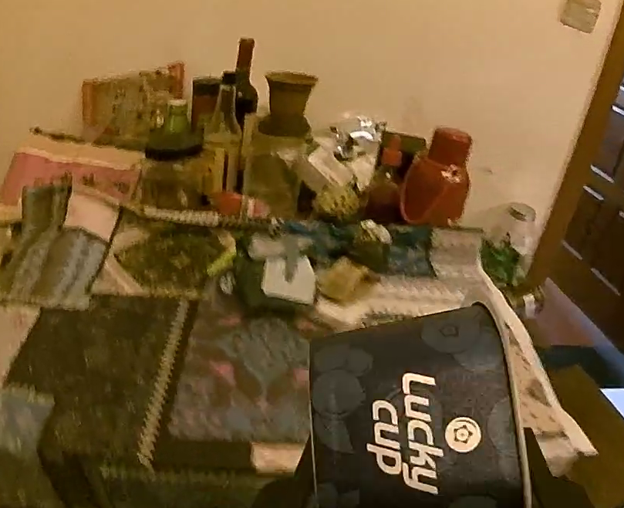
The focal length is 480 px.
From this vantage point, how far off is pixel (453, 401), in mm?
86

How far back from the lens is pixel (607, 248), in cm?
173.1

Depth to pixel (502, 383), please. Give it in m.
0.086

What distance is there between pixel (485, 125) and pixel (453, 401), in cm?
99.9

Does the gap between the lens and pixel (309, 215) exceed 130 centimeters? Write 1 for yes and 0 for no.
0

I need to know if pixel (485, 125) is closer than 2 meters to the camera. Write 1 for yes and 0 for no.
1

